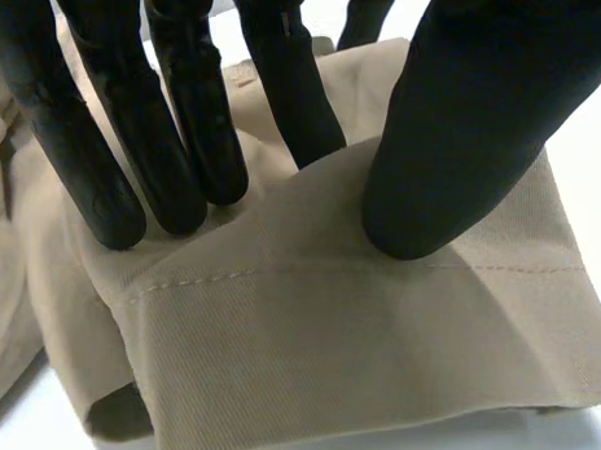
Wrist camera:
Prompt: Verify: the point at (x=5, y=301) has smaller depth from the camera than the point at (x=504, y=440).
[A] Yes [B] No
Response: B

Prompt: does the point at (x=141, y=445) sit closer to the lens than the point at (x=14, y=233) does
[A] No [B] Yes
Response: B

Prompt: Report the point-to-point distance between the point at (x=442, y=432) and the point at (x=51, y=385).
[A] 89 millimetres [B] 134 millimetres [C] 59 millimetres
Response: B

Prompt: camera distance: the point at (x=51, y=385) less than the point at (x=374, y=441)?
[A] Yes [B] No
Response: B

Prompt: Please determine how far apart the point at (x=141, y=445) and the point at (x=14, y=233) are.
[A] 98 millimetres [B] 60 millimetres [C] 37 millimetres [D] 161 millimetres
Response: A

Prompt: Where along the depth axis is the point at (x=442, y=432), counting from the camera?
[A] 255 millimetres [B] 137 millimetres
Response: B

